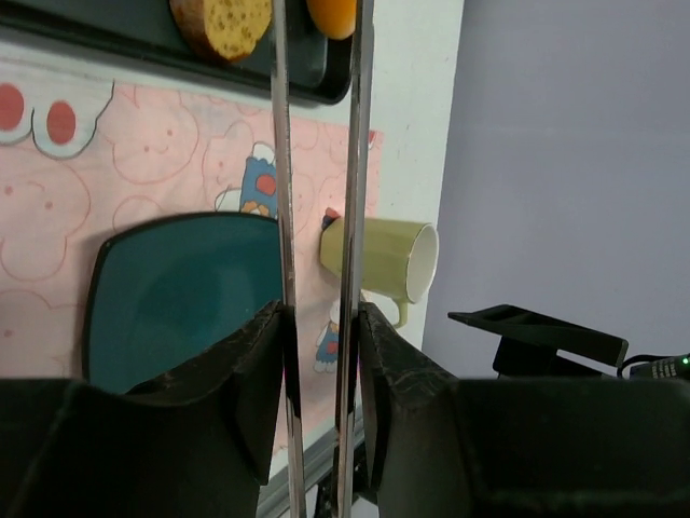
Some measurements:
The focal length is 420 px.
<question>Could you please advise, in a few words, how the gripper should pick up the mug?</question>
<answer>Gently, by its handle or rim</answer>
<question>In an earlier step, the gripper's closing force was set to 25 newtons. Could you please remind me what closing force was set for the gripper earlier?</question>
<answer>The gripper's closing force was set to 25 newtons.</answer>
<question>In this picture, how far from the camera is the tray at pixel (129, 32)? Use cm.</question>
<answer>25.1</answer>
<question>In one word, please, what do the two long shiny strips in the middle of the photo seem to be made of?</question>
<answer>Metal</answer>
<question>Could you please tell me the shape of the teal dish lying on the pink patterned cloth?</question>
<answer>Square-like with rounded corners</answer>
